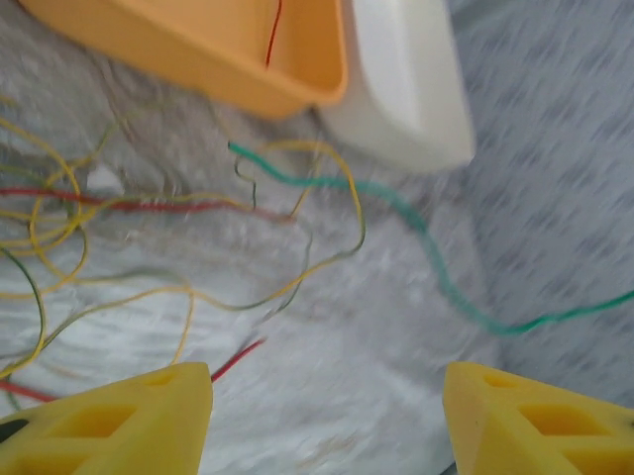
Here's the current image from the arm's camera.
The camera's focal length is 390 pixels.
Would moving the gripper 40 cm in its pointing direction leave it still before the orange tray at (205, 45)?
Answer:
no
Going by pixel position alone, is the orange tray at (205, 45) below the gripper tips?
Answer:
No.
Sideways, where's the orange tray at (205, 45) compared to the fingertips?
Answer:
Maybe 7.2 cm left.
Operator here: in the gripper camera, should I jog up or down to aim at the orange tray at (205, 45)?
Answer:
Head up to aim at the orange tray at (205, 45).
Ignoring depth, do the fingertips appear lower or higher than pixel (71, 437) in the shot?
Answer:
The fingertips are higher in the shot.
